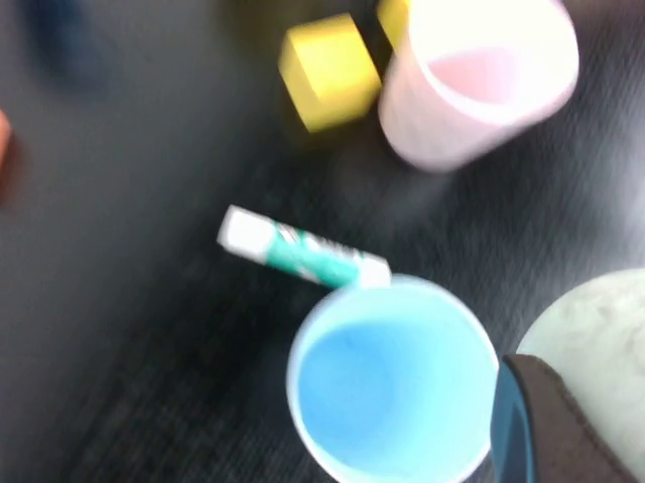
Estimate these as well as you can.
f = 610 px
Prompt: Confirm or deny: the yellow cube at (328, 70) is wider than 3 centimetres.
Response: Yes

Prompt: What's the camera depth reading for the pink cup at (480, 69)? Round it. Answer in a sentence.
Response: The depth is 33 centimetres.

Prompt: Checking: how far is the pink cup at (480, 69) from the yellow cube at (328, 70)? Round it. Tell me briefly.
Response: 8 centimetres

